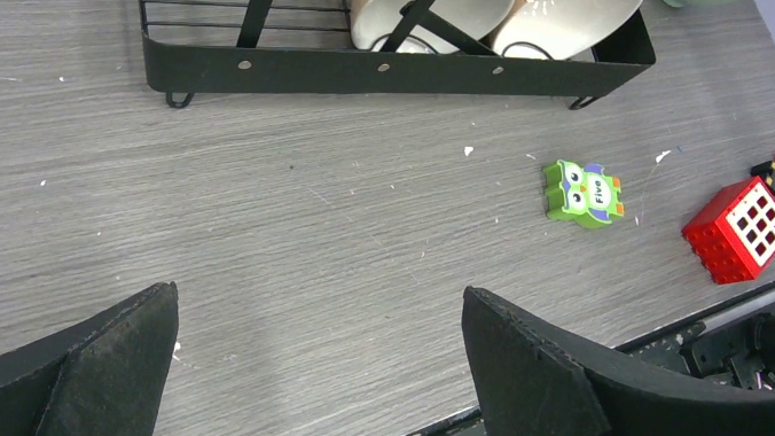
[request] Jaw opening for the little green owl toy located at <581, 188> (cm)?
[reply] 5.1 centimeters
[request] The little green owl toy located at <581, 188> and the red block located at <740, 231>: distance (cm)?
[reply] 16.9 centimeters
